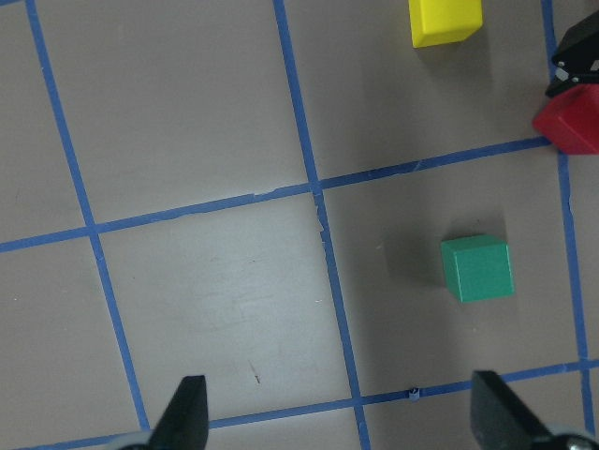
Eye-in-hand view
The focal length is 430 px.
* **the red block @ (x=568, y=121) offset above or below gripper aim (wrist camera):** 12.2 centimetres up
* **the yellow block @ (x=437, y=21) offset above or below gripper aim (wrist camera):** 20.4 centimetres up
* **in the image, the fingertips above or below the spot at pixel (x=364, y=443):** above
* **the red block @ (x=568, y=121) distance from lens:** 36.8 centimetres
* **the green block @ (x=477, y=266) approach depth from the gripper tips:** 23.4 centimetres
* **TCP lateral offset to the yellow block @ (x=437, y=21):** 9.8 centimetres to the right
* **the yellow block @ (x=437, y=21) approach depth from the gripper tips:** 22.5 centimetres
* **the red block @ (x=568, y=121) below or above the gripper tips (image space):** above
